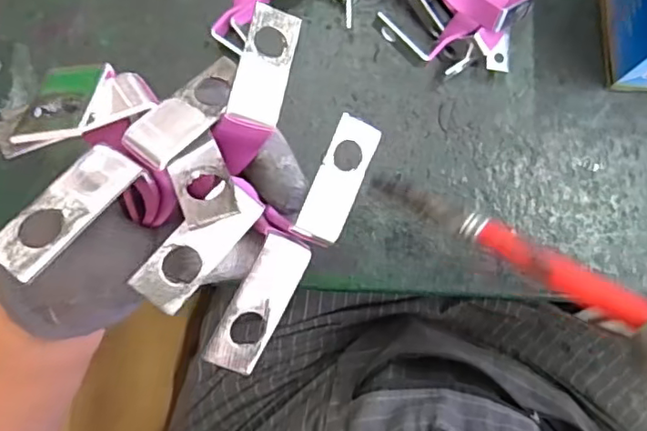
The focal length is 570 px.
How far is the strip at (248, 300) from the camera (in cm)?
16.6
